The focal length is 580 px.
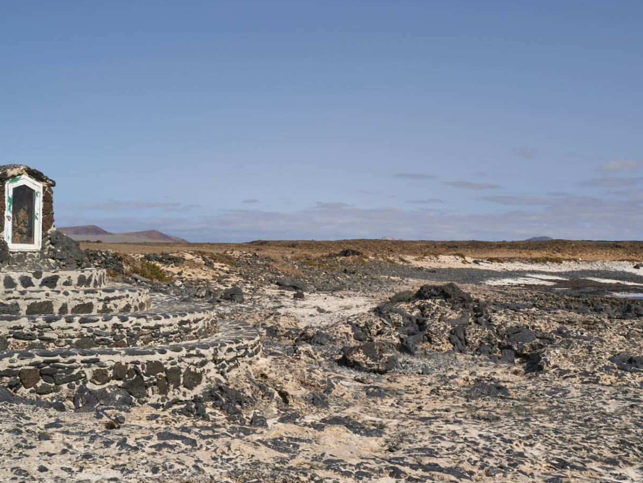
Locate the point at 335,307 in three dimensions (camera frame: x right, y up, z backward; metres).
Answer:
(0.57, -2.50, -21.73)

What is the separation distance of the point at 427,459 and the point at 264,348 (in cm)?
703

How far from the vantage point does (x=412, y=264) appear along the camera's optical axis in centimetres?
5234

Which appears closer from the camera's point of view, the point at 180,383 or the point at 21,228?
the point at 180,383

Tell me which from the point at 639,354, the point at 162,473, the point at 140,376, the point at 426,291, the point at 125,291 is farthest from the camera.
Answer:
the point at 426,291

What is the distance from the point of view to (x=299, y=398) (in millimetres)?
11806

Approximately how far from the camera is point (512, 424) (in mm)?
10912

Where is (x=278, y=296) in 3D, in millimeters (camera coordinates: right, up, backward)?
(-1696, -2229, -23472)

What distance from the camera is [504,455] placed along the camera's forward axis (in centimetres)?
919

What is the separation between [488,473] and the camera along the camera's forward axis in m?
8.42

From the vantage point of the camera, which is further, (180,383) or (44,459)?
(180,383)

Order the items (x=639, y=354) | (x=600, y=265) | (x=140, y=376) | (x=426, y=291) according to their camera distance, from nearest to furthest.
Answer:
1. (x=140, y=376)
2. (x=639, y=354)
3. (x=426, y=291)
4. (x=600, y=265)

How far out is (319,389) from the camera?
12.7m

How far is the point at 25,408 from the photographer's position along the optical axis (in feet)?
28.7

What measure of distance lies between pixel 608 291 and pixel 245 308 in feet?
90.7

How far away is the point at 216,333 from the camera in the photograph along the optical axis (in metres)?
12.9

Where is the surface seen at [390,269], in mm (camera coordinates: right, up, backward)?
(5274, -2164, -43387)

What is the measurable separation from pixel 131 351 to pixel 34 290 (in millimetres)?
2727

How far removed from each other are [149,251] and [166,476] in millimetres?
41539

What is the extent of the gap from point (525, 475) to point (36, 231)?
11.0m

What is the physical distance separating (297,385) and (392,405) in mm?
2090

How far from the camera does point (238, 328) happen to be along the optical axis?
13563 mm

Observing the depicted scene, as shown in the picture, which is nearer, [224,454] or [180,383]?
[224,454]
